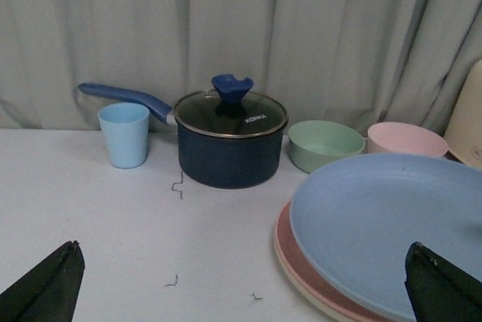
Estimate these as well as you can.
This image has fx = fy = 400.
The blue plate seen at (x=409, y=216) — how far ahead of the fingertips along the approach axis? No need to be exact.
30cm
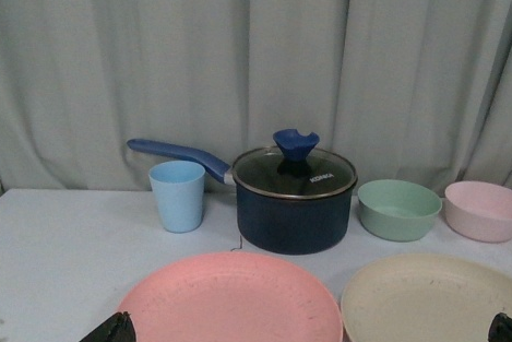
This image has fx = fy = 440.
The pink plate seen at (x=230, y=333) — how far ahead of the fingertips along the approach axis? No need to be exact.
25cm
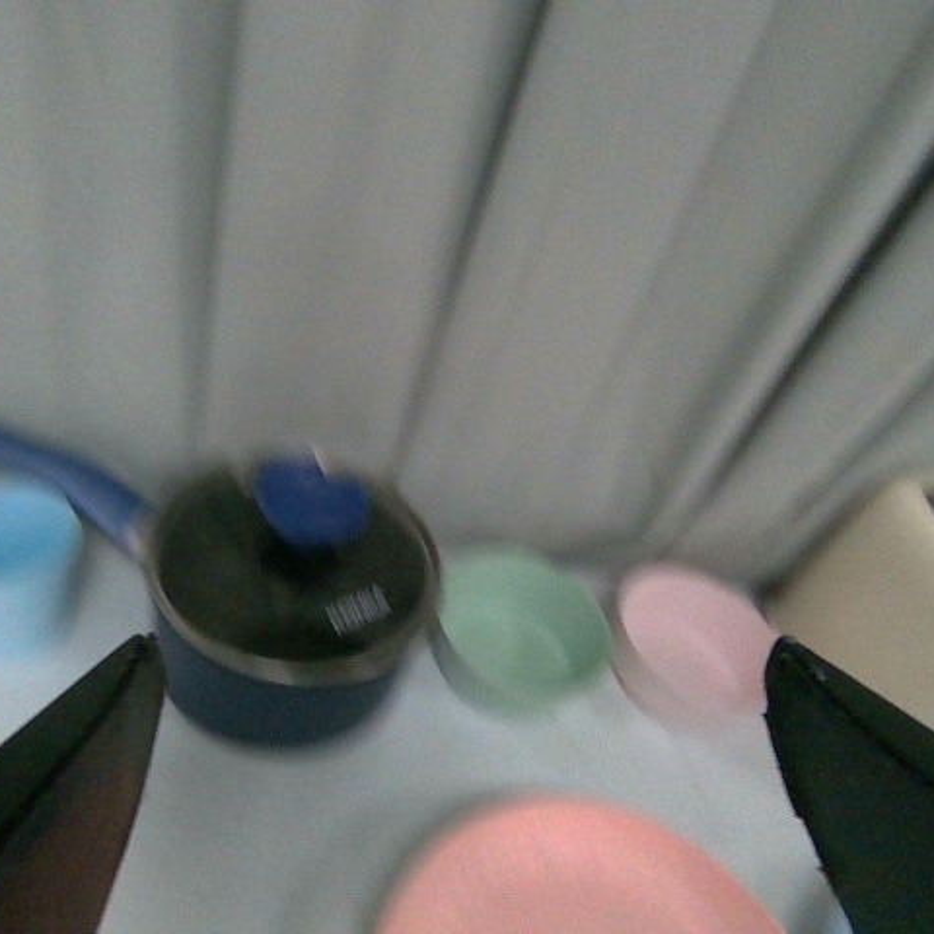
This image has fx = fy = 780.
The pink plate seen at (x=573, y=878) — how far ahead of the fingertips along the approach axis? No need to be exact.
17cm
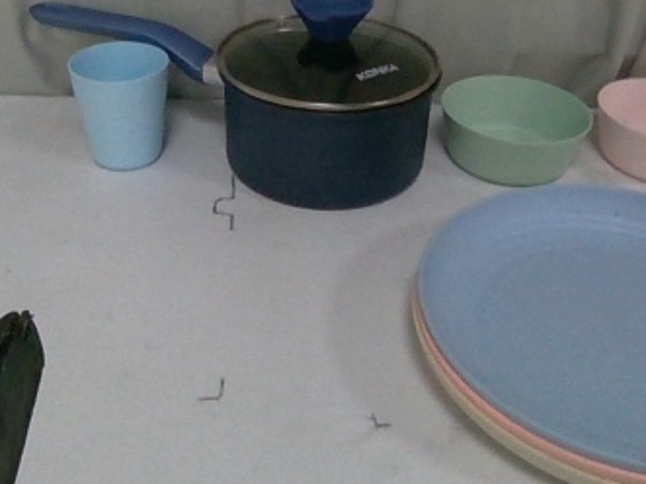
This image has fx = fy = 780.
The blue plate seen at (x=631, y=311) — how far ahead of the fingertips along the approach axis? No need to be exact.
28cm
